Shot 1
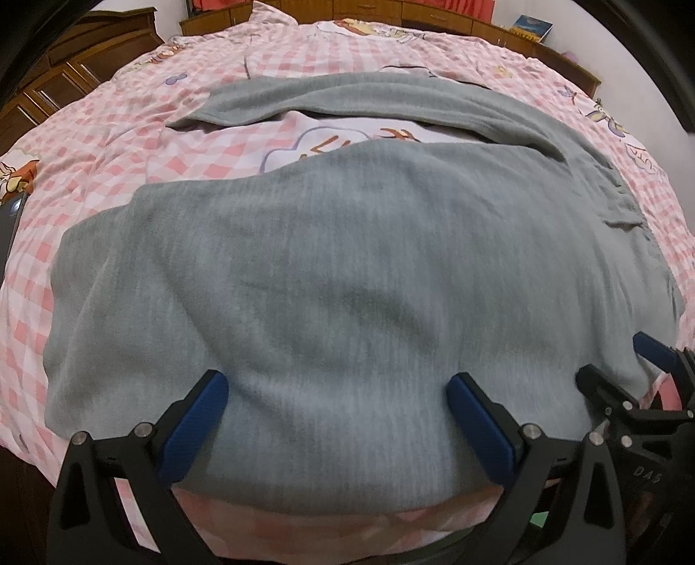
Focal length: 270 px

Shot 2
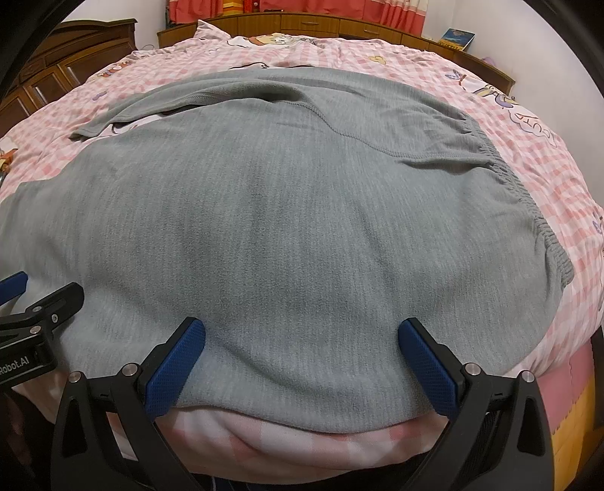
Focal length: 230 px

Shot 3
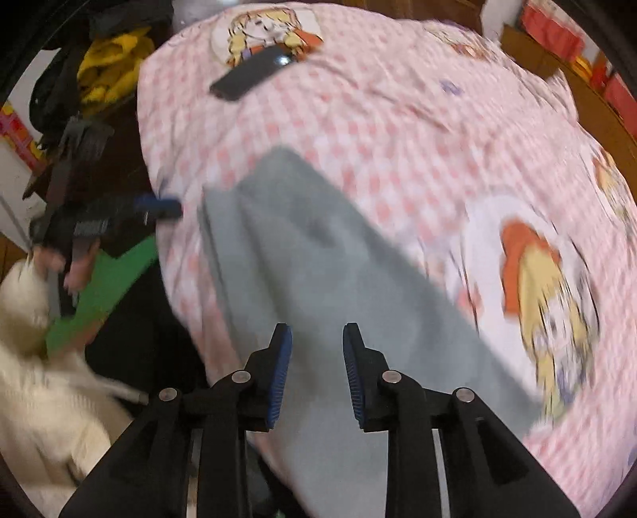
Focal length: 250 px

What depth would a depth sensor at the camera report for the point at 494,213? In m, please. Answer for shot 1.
0.119 meters
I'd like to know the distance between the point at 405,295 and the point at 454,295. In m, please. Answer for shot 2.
0.030 meters
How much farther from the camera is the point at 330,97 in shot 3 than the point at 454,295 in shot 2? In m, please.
0.223 meters
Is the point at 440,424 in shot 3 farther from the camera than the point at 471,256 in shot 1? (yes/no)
No
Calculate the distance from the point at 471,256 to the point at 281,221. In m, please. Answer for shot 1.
0.090 meters
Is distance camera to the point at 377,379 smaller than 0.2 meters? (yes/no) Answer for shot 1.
Yes
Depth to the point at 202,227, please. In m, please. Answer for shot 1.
0.113 meters
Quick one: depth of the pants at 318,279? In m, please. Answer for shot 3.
0.203 meters
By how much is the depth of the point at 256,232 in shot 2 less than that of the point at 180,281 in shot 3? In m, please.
0.150 meters
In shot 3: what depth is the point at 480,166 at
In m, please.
0.272 meters
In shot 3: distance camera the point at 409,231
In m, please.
0.222 meters
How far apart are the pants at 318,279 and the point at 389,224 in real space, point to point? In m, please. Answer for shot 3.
0.087 meters
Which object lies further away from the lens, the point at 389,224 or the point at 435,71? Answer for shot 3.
The point at 435,71
